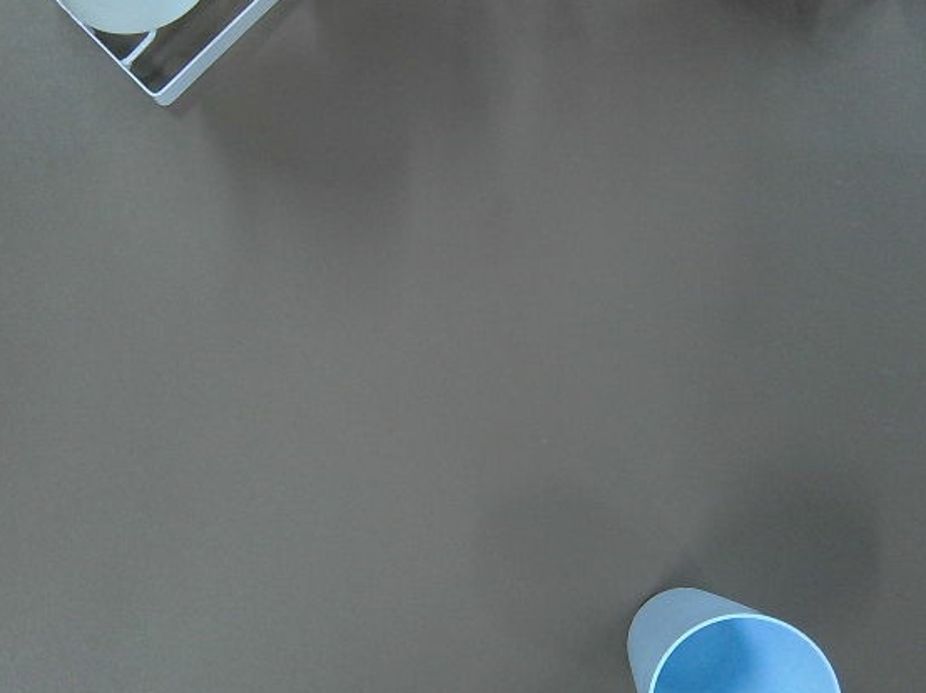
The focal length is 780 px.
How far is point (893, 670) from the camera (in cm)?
38.3
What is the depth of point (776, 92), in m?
0.40
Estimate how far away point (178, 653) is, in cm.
38.8
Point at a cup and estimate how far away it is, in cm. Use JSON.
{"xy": [731, 680], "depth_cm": 36.7}
